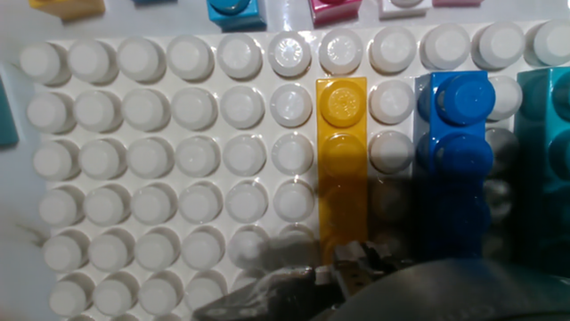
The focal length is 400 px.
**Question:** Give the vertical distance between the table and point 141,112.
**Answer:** 0.028 meters

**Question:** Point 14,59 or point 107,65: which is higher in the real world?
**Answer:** point 107,65

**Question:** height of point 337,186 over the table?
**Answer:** 0.017 meters

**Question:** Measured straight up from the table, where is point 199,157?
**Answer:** 0.021 meters

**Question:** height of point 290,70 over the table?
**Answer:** 0.016 meters

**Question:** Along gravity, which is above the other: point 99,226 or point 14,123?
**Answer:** point 99,226

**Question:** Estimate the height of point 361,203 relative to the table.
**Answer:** 0.017 meters

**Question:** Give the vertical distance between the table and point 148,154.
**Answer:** 0.026 meters

